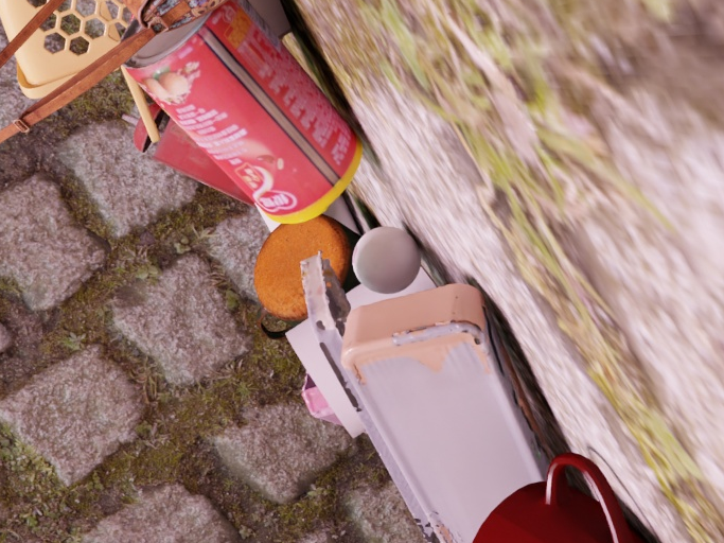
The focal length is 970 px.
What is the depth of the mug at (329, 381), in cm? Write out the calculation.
Opposite edges: (422, 268), (344, 428)
Physical size ≈ 12.0 cm
Apparent size = √((422 − 344)² + (428 − 268)²) = 178 px
Depth = focal length × physical size / apparent size = 970 × 12.0 / 178 = 65.4 cm
